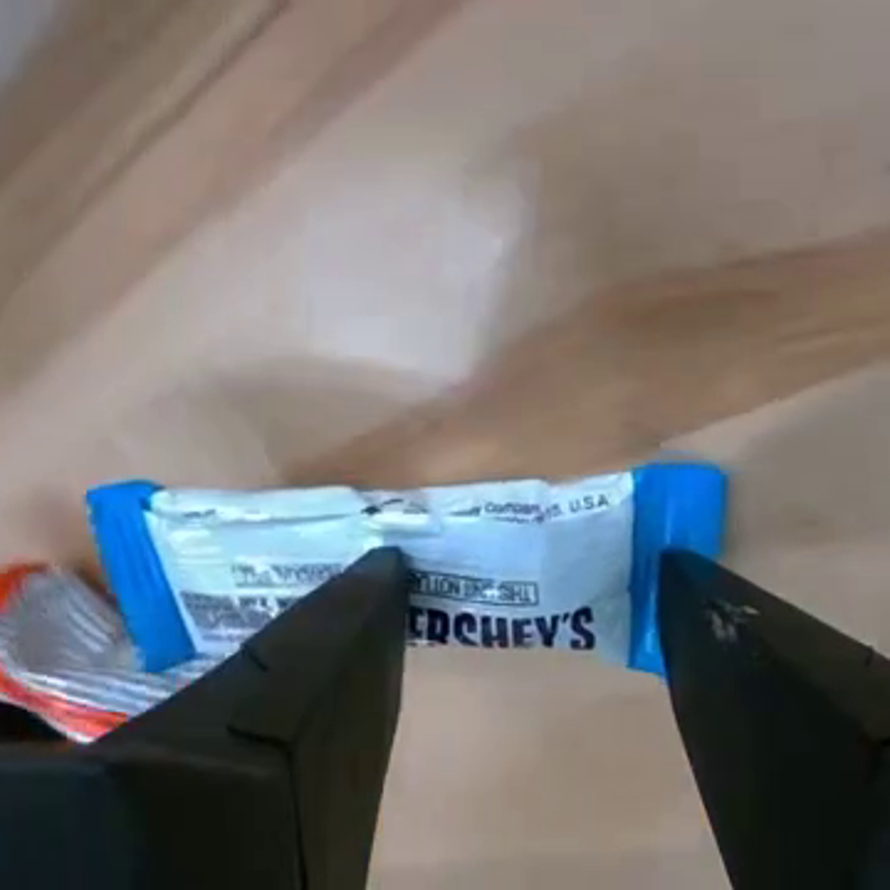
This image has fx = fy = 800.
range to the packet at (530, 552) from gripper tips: 0.9 centimeters
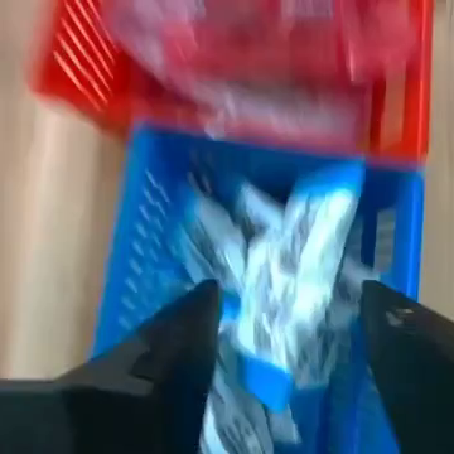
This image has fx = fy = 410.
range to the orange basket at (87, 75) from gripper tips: 12.0 centimeters
